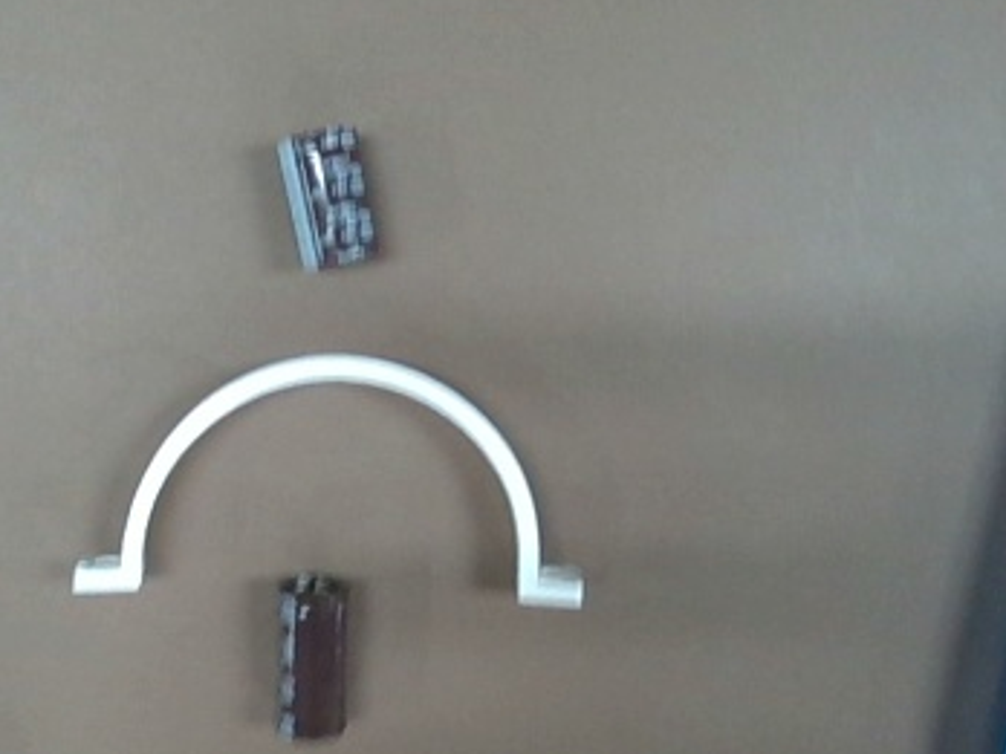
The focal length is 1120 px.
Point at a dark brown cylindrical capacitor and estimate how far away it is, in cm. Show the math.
Pixel: (313, 599)
Opposite edges: (313, 573), (313, 738)
Apparent size = 738 - 573 = 165 px
Physical size ≈ 6.5 cm
Depth = focal length * physical size / apparent size = 1120 * 6.5 / 165 = 44.1 cm
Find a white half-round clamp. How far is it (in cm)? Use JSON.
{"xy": [544, 585], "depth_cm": 43.9}
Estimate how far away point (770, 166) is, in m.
0.434
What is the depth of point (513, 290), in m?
0.438
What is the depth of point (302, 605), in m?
0.435
